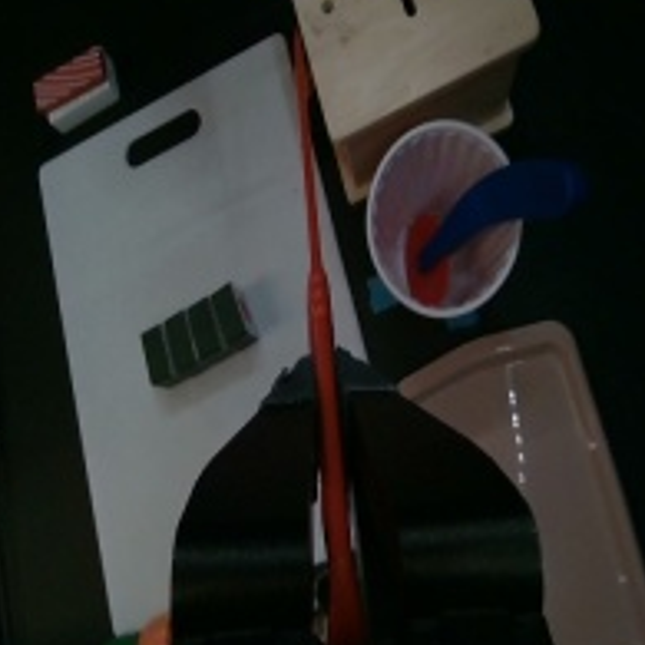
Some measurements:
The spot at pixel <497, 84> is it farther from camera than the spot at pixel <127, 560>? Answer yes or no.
no
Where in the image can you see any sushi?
<203, 339>
